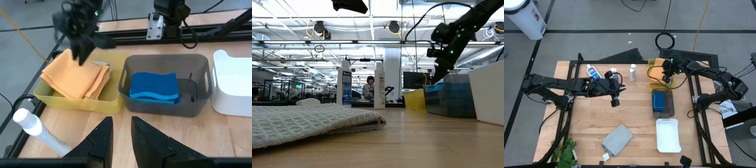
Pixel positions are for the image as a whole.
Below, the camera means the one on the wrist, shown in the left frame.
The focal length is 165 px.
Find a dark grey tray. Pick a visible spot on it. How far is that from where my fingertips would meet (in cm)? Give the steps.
Where the fingertips would meet: at (120, 121), depth ≈ 11.0 cm
Dark grey tray: at (167, 105), depth ≈ 36.9 cm
Forward = object depth - fingertip depth = 36.9 - 11.0 = 25.9 cm
Right of the fingertips ≈ 13.1 cm
Down from the fingertips ≈ 1.0 cm
Distance = √(forward² + right² + down²) = √(25.9² + 13.1² + 1.0²) = 29.0 cm
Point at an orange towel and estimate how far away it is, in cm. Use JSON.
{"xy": [76, 76], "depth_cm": 47.4}
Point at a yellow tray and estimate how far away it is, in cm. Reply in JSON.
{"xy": [74, 103], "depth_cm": 44.3}
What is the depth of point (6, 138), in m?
1.572
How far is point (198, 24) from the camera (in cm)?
58.8
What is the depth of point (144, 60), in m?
0.444
